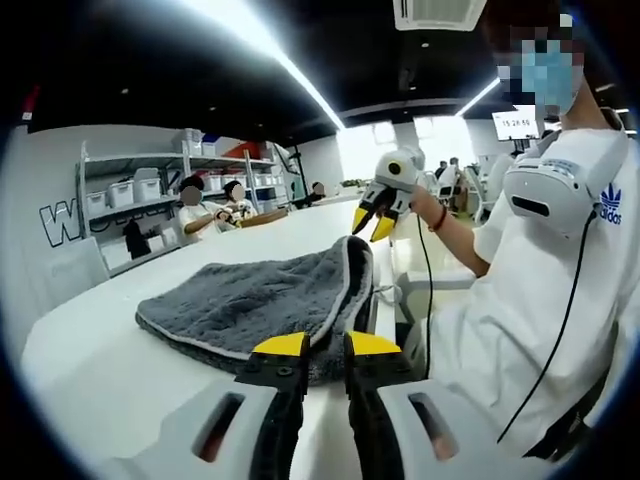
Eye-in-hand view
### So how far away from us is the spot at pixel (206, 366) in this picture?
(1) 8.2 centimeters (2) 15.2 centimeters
2

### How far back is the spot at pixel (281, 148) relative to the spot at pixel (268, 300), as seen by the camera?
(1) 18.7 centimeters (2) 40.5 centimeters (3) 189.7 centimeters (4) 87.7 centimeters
3

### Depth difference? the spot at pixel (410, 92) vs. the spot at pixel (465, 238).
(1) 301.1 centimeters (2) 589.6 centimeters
1

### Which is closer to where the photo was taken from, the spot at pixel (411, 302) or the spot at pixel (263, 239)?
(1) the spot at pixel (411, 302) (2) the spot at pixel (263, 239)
1

